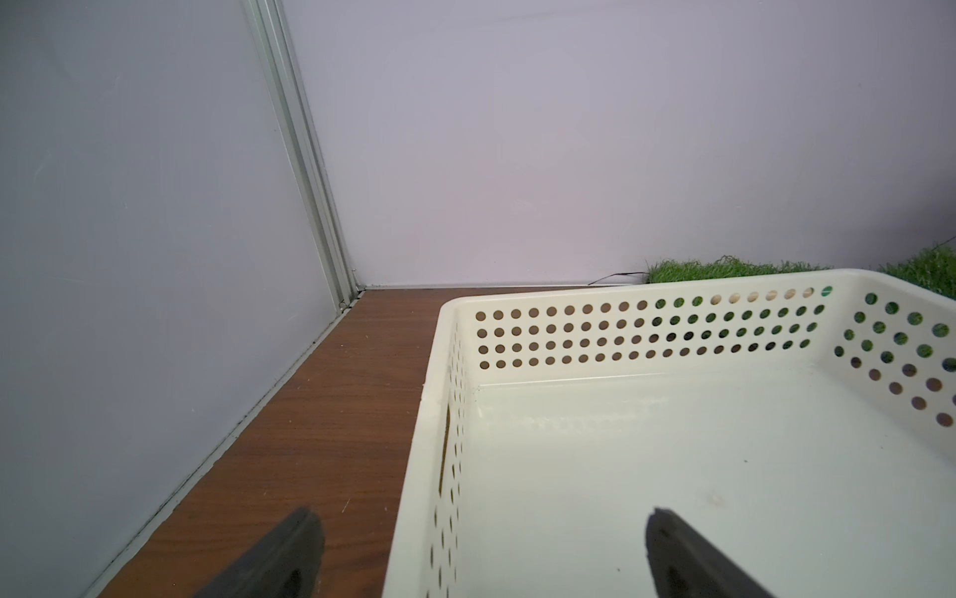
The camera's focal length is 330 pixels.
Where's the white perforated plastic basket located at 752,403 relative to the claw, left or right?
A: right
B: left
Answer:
A
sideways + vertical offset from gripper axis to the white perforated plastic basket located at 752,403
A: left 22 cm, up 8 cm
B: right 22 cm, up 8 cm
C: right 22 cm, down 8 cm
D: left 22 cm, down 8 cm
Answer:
C
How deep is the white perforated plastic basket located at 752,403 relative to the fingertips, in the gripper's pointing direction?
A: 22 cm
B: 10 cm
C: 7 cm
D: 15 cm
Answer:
D
